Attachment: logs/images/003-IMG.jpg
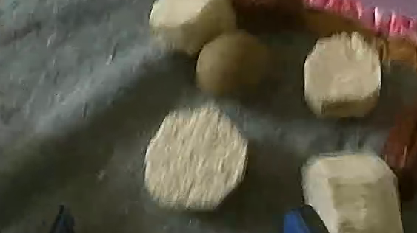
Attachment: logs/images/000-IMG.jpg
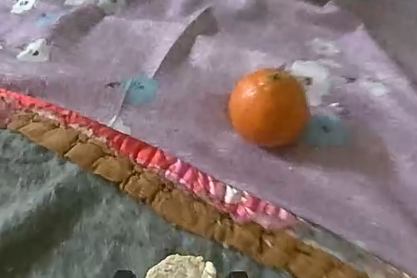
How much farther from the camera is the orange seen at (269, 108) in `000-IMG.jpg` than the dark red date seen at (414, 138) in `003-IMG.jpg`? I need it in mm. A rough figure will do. 53
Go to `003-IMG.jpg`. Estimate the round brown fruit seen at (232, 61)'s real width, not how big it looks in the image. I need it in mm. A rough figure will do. 24
